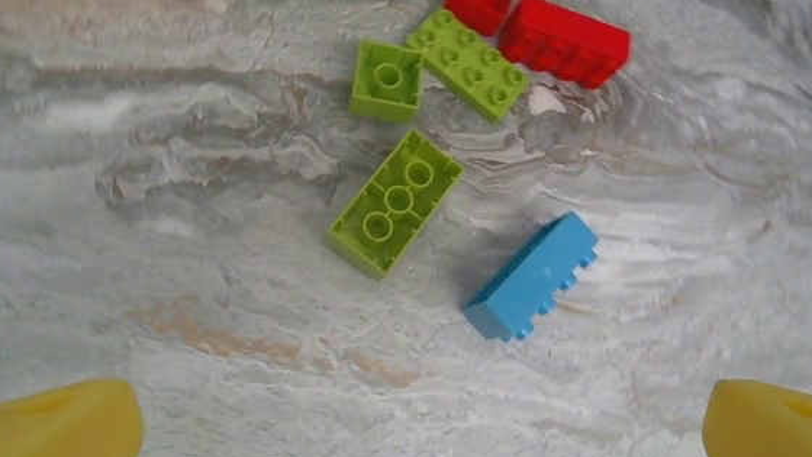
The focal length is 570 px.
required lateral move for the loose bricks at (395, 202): left
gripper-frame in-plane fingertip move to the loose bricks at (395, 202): left: 1.2 centimetres; down: 4.3 centimetres
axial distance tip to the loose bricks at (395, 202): 16.7 centimetres
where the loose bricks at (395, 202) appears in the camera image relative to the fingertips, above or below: above
